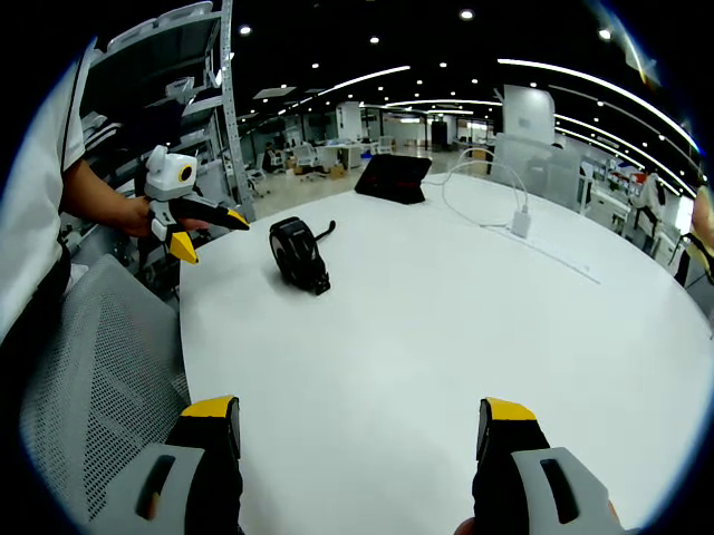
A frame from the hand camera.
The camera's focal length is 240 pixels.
Measure how far the point at x=320, y=161 and the point at x=302, y=104 are from each other. Answer in cm.
230.7 centimetres
Is a tape measure visible?
yes
How far does the camera sit from the point at x=290, y=221, in cm?
29.8 centimetres
